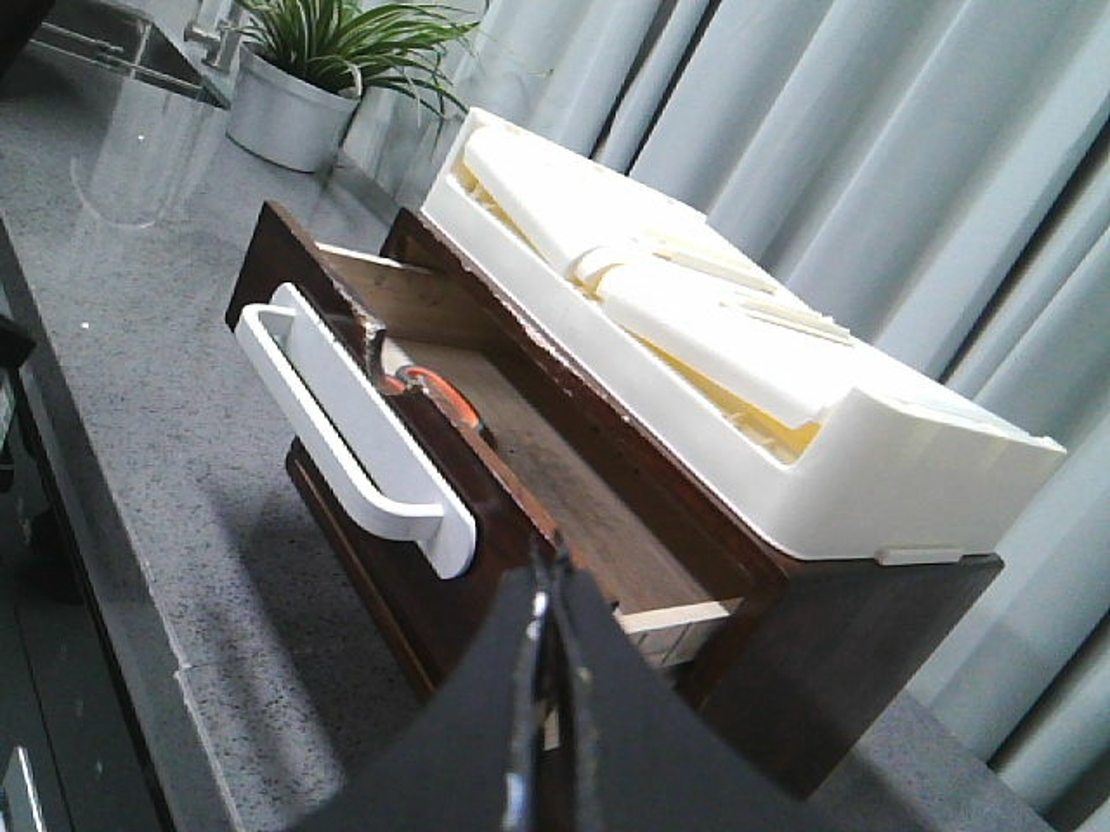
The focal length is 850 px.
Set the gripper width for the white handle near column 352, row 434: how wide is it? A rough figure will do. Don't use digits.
Four centimetres.
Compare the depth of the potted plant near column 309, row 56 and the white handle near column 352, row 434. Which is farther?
The potted plant.
